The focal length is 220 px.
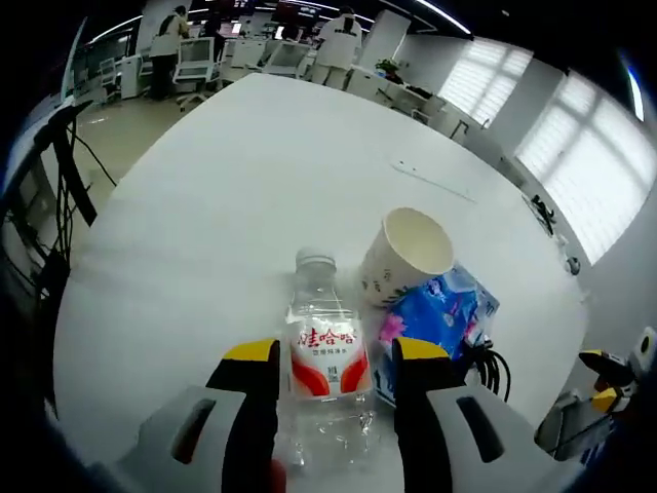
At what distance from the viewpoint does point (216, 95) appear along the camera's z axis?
16.01 inches

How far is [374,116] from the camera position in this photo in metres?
0.641

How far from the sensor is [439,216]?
36.5cm

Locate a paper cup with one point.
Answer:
[407, 255]

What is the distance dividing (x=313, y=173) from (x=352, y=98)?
659 mm

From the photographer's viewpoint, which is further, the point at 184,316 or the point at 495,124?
the point at 495,124

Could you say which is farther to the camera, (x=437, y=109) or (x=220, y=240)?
(x=437, y=109)

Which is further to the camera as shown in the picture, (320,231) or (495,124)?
(495,124)

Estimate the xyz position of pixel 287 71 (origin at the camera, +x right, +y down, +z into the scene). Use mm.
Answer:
(-478, -1740, 1616)

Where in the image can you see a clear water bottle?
[326,354]

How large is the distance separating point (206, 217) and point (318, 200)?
0.139 metres

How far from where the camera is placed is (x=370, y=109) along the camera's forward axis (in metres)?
0.691

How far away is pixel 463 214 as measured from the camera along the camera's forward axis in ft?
1.371

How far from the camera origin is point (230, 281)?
0.567 ft

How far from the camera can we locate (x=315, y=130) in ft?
1.330

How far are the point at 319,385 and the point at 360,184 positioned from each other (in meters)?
0.292

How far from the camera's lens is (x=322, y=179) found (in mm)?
306

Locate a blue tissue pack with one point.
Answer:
[441, 313]

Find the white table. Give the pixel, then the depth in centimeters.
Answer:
[227,195], 22.8 centimeters

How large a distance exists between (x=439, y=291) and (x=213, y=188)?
288 mm

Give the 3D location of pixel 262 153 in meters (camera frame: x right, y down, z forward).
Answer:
(-0.113, -0.141, 0.299)
